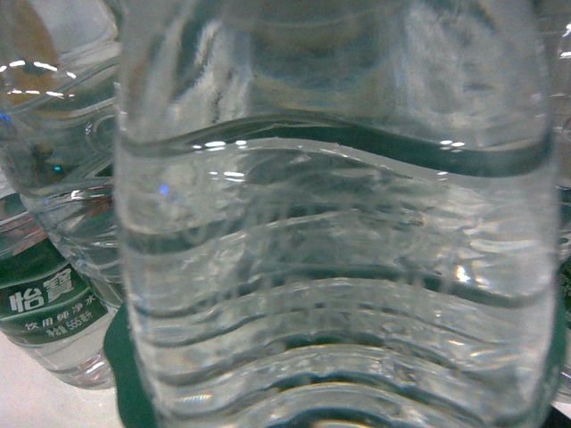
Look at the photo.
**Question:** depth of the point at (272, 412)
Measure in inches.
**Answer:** ~3.2 in.

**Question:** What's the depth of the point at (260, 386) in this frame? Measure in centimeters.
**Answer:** ~8.6 cm.

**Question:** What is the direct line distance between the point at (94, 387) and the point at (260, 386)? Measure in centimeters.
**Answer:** ~17.6 cm.

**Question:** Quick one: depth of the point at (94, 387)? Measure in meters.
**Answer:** ~0.211 m.

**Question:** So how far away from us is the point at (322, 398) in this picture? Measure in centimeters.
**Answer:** ~8.4 cm.

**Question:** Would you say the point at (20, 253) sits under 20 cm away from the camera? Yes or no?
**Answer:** Yes.

